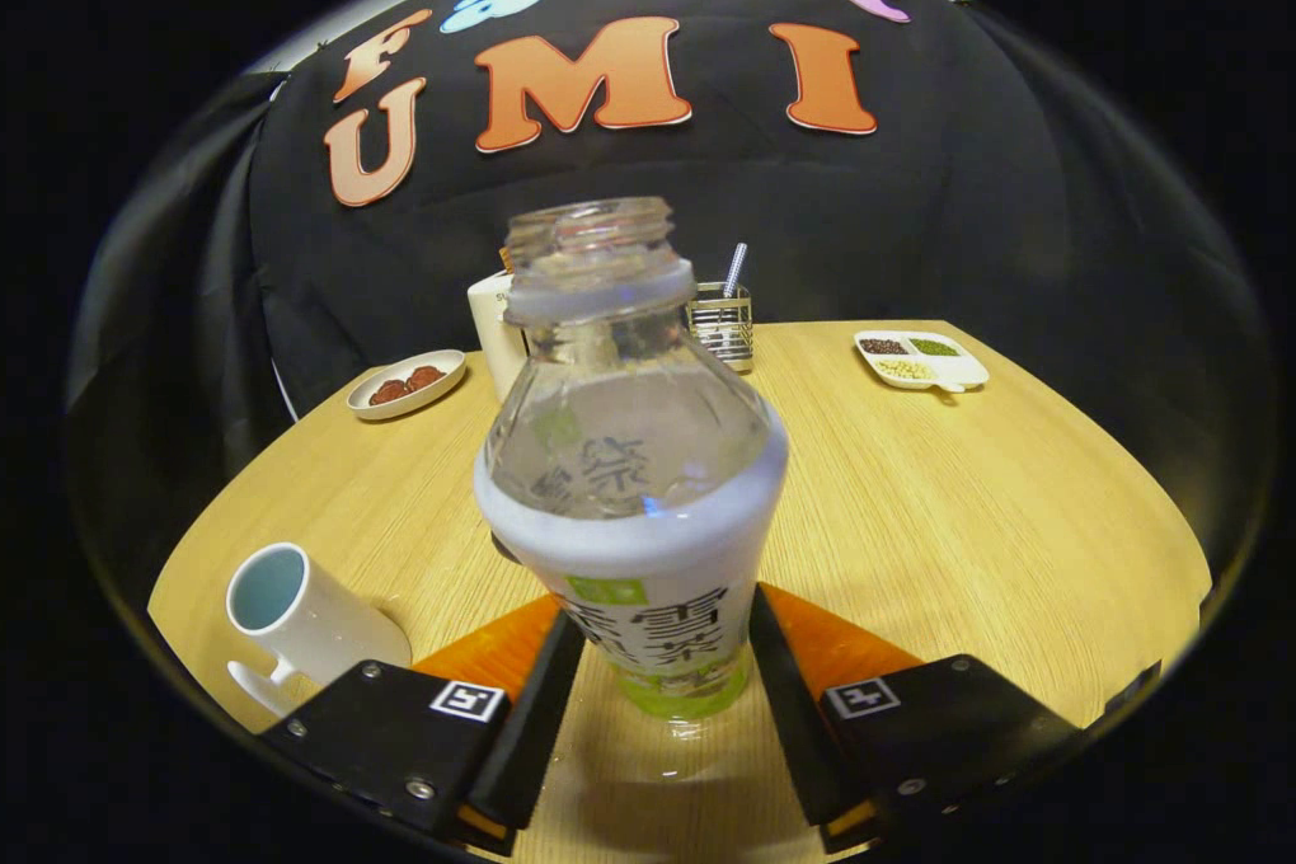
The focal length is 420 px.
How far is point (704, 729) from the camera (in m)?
0.13
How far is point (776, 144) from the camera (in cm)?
46.4
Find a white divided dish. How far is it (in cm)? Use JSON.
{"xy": [958, 372], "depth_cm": 36.8}
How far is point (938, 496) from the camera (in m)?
0.23
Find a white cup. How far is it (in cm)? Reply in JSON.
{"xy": [355, 633], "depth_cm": 13.1}
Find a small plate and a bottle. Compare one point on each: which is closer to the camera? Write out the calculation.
Small plate: at (445, 360), depth ≈ 55.8 cm
Bottle: at (632, 461), depth ≈ 6.9 cm
Depths: 6.9 < 55.8
Closer to the camera: bottle
